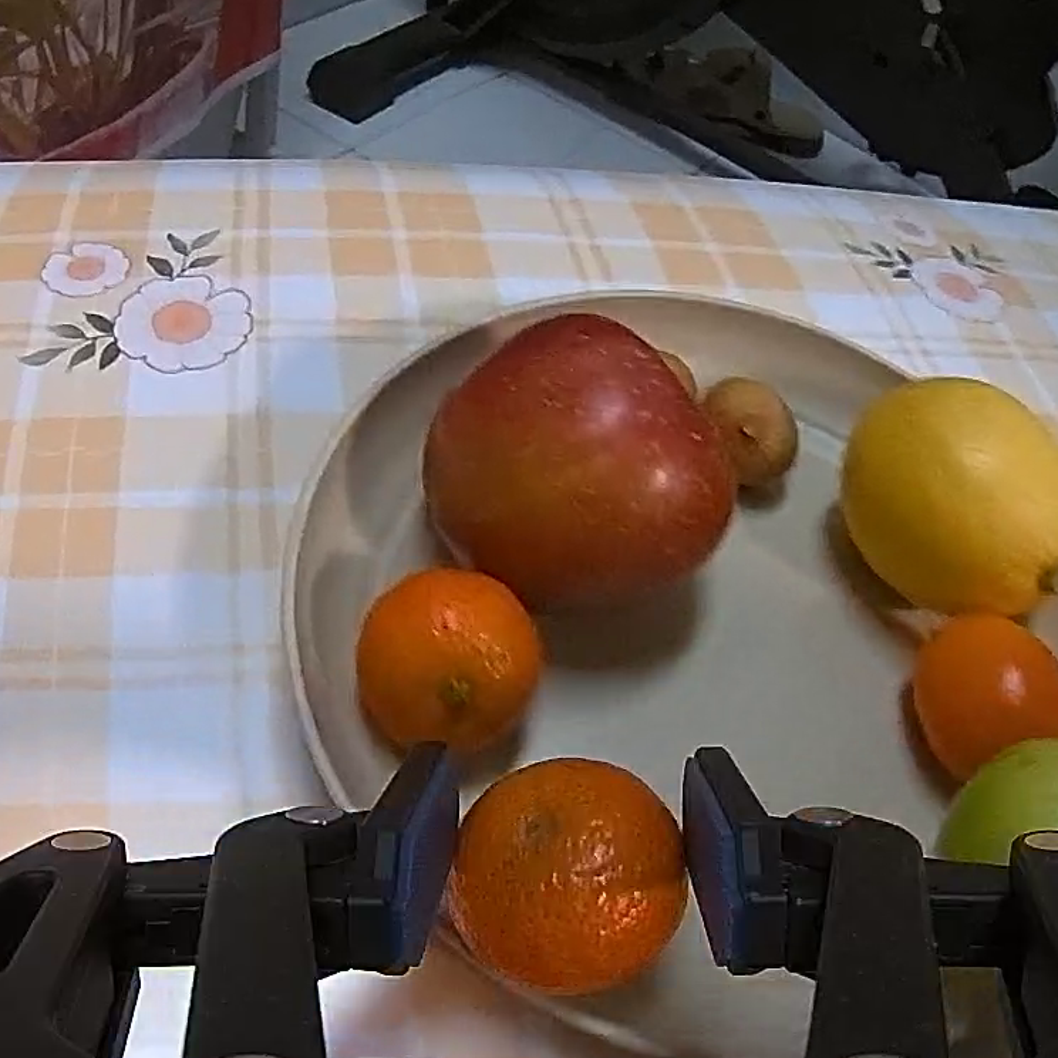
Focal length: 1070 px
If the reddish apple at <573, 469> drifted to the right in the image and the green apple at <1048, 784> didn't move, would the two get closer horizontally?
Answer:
yes
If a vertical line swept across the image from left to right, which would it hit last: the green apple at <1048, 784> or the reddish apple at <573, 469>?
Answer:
the green apple
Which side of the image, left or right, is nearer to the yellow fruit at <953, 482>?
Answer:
right
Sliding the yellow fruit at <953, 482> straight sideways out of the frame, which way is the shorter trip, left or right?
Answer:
right
